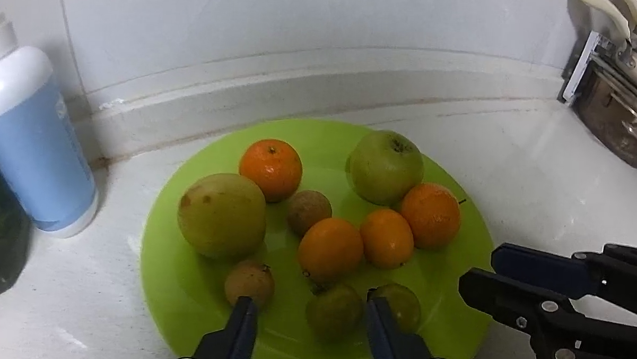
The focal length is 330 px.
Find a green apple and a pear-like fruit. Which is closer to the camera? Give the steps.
Green apple: at (386, 166), depth ~ 19.6 cm
Pear-like fruit: at (221, 215), depth ~ 15.6 cm
Compare the depths: 15.6 < 19.6
Closer to the camera: pear-like fruit
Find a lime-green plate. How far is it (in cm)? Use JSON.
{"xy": [189, 329], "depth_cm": 14.6}
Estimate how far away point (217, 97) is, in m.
0.250
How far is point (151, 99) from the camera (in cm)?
22.9
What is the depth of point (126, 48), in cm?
19.3
